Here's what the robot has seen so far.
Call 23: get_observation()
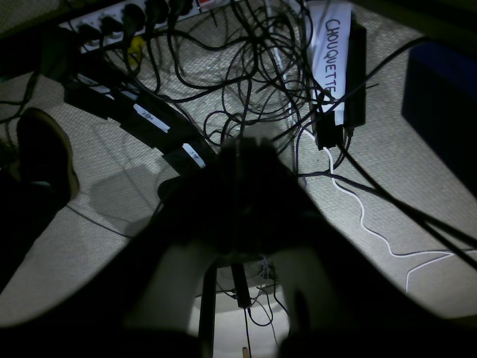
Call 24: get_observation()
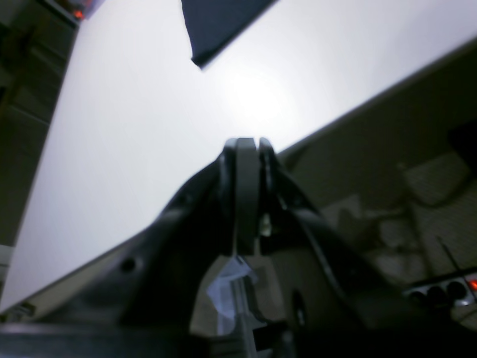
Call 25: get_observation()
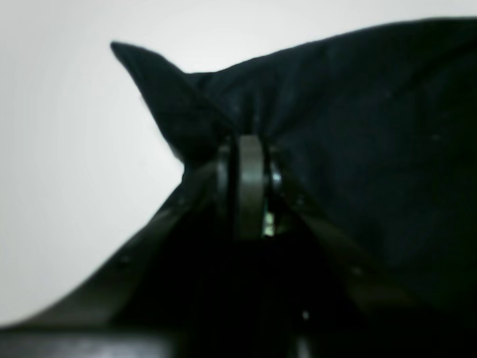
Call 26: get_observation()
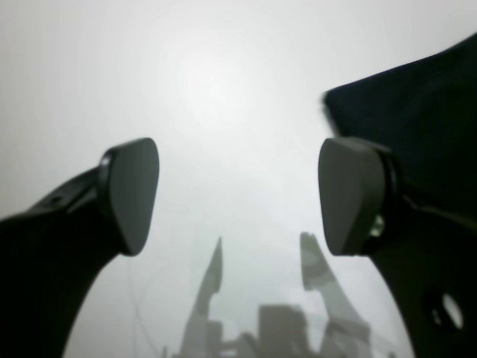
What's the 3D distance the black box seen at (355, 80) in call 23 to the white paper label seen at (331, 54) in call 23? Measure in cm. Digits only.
8.2
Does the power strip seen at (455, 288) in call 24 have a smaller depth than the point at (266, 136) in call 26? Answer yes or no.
no
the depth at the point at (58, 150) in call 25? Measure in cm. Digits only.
20.9
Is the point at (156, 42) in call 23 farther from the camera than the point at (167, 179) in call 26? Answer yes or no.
yes
